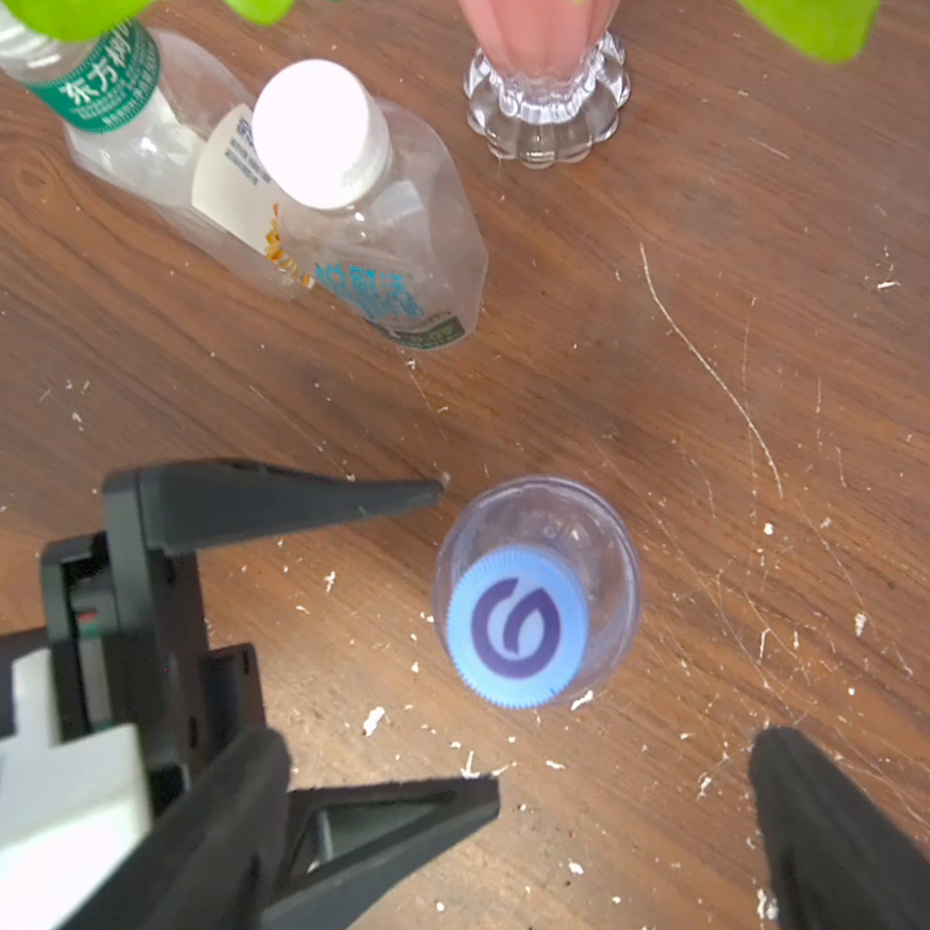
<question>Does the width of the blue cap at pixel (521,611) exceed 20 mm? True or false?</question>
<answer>true</answer>
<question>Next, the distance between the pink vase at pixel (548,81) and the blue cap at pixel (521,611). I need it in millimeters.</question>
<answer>263 mm</answer>
